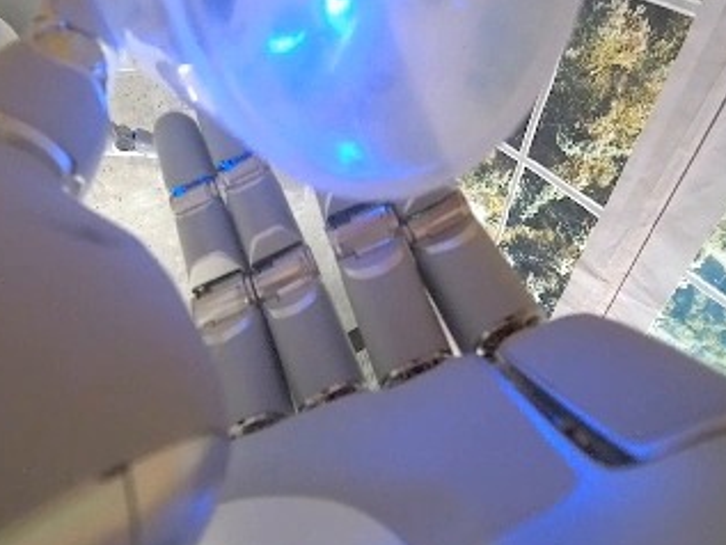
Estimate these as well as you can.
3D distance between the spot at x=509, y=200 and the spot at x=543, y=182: 6.1 centimetres
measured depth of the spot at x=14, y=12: 29.7 centimetres
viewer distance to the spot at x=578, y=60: 54.9 centimetres
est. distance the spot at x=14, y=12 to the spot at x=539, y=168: 53.8 centimetres
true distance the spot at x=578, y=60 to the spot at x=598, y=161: 9.9 centimetres
